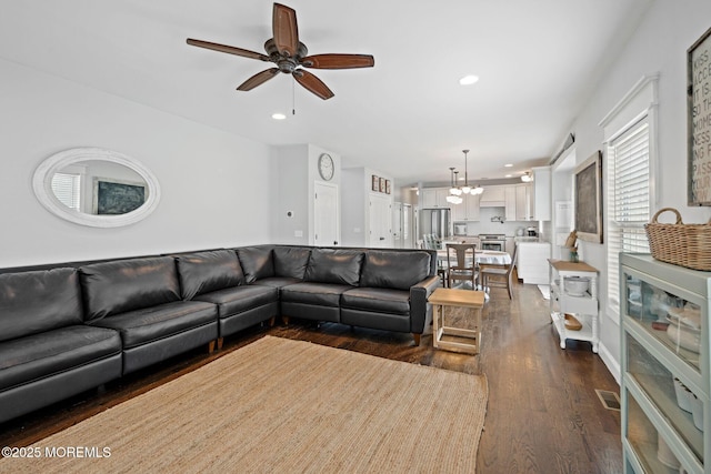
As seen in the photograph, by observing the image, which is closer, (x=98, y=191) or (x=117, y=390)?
(x=117, y=390)

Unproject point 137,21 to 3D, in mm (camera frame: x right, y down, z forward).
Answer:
(-1449, -1431, 2082)

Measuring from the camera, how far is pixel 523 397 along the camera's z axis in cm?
223

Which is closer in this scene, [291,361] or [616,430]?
[616,430]

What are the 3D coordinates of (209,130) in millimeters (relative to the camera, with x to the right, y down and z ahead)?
(-2042, -1490, 4383)

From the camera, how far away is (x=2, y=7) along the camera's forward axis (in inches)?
76.2

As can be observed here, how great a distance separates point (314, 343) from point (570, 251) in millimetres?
3066

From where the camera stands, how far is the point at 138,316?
2.63m

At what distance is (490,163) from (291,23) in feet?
20.0

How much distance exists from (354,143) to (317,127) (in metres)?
1.00

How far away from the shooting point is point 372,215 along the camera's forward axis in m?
7.38

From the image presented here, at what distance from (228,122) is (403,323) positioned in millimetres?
3440

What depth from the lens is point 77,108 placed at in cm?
301

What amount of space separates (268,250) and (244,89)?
8.39 ft

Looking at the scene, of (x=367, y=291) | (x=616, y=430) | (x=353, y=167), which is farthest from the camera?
(x=353, y=167)

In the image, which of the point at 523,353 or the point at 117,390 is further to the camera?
the point at 523,353

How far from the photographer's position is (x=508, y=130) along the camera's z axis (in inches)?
177

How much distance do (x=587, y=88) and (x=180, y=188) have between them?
15.4ft

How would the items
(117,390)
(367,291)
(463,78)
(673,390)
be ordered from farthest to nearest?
1. (367,291)
2. (463,78)
3. (117,390)
4. (673,390)

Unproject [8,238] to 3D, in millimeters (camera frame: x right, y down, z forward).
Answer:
(-2897, 9, 2617)

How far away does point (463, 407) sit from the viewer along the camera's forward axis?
2.10 meters

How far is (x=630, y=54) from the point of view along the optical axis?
230 centimetres

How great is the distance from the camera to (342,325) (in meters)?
3.92
